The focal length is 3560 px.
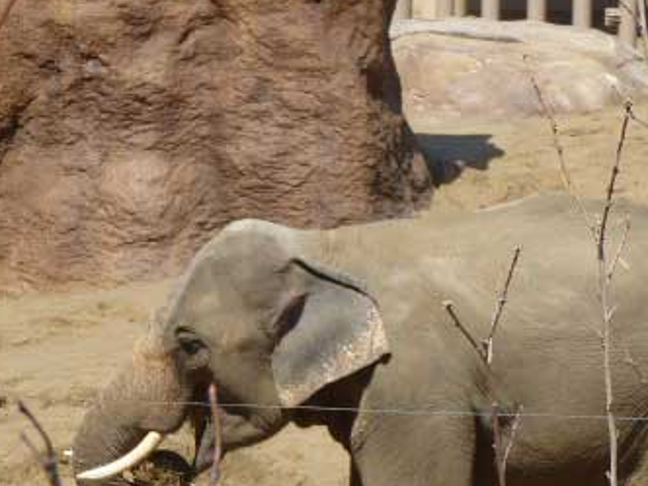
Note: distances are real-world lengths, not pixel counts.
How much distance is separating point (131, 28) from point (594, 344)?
828 centimetres

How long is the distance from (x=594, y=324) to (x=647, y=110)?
12675 mm

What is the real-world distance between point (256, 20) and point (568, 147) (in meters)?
3.07

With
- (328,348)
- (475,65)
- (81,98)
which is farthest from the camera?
(475,65)

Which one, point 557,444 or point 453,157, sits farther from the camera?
point 453,157

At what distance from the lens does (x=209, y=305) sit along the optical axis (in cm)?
955

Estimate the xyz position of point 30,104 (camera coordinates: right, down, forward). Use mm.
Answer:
(-1434, -676, 17376)

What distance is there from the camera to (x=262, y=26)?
57.2ft

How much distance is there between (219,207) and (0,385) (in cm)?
279

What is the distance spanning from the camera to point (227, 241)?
958 cm

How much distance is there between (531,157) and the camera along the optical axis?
1976 cm

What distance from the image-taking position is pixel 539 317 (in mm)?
9288

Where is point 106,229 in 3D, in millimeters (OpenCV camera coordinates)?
(-1048, -66, 17148)

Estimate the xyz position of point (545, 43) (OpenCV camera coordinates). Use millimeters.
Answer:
(1438, -1293, 23159)

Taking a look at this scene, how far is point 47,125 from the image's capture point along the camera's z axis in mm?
17347

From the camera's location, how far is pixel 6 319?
1656 centimetres

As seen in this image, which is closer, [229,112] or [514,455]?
[514,455]

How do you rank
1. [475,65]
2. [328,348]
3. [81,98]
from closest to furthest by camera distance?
[328,348] < [81,98] < [475,65]

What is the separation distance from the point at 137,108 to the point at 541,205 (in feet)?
25.0

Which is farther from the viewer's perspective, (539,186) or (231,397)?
(539,186)

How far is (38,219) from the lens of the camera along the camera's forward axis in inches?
678

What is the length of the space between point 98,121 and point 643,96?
19.3 feet

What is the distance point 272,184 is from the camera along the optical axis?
17.5 metres
